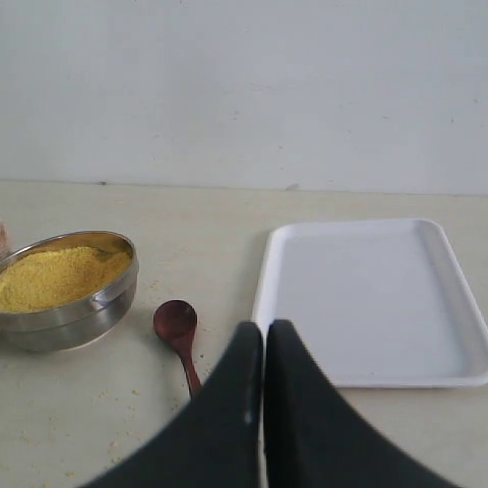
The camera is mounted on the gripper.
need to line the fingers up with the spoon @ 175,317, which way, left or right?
Left
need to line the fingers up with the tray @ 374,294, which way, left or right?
Right
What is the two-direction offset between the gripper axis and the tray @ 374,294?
10.8 centimeters to the right; 16.2 centimeters down
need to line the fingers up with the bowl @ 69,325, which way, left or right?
Left
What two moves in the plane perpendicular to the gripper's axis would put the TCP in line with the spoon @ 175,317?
8.1 centimeters to the left; 17.3 centimeters down
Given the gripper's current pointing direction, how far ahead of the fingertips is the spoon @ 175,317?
Approx. 30.4 centimeters
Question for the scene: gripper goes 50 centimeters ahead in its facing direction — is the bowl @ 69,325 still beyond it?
No
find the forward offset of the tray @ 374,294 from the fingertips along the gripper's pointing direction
Approx. 32.6 centimeters
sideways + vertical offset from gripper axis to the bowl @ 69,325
16.0 centimeters to the left; 15.4 centimeters down
